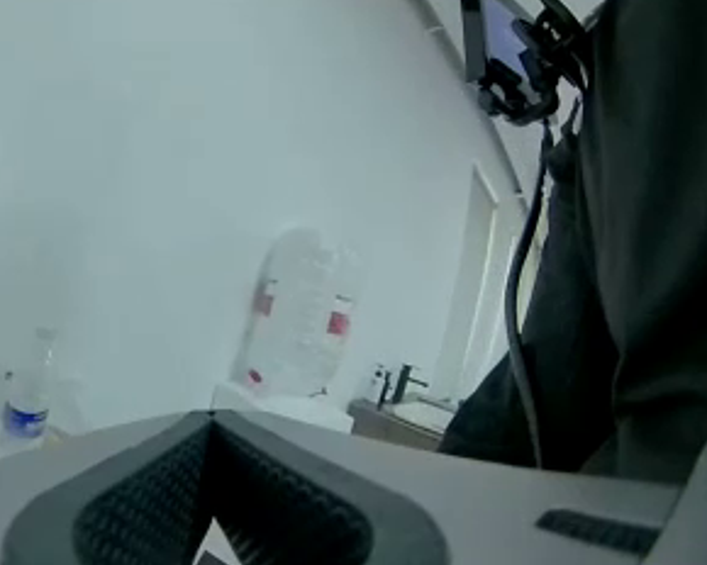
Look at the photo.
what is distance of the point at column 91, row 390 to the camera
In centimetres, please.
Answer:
67.8 centimetres
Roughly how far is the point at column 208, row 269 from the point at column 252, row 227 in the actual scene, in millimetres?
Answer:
189 millimetres
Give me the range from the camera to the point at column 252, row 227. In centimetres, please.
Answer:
101.5 centimetres
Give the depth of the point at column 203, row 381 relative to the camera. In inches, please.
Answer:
37.5 inches
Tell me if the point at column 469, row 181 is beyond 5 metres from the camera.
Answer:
No
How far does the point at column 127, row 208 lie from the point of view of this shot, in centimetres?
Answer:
68.7 centimetres
